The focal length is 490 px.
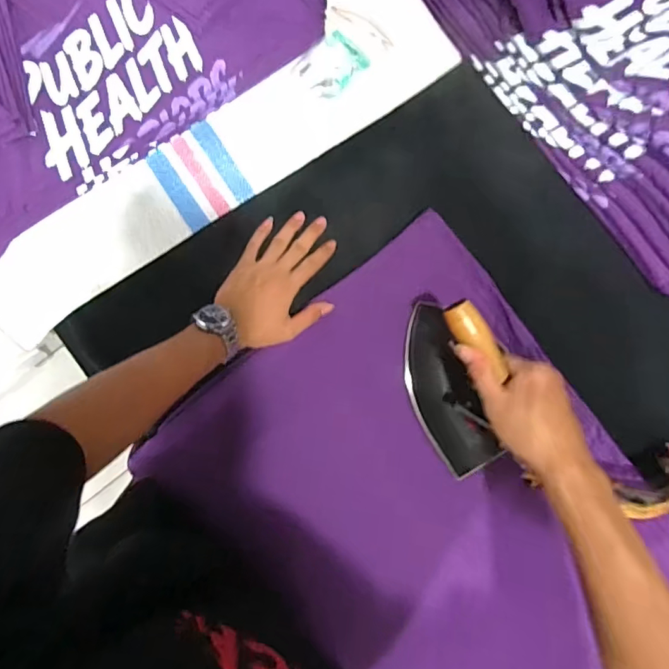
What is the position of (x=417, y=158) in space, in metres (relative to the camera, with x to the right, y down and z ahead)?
(0.098, -0.221, 0.605)

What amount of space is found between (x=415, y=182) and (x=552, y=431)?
12.15 inches

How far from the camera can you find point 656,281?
2.210ft

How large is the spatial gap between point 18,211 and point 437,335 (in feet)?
1.70

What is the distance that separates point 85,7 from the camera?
500mm

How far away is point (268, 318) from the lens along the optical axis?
57.9 cm

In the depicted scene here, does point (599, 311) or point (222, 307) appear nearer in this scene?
point (222, 307)

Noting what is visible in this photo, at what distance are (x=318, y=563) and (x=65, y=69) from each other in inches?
25.66

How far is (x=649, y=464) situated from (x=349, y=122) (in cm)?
57.6

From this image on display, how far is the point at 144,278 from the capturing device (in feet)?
1.91

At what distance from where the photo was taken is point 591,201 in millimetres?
660

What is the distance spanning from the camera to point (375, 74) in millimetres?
614

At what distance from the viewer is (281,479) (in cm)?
62.8

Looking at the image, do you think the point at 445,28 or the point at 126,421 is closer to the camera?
the point at 126,421

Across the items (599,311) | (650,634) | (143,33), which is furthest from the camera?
(599,311)

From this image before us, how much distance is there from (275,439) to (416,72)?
501mm

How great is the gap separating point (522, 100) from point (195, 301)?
0.49 meters

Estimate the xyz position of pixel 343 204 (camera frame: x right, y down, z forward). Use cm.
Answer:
(0.8, -16.6, 61.2)

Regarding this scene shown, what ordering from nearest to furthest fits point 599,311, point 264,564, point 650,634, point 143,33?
point 650,634, point 143,33, point 264,564, point 599,311

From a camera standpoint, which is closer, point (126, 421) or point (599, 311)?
point (126, 421)

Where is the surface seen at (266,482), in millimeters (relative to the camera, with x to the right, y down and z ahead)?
(-88, 174, 623)

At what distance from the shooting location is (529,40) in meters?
0.57

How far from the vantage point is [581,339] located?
2.346ft
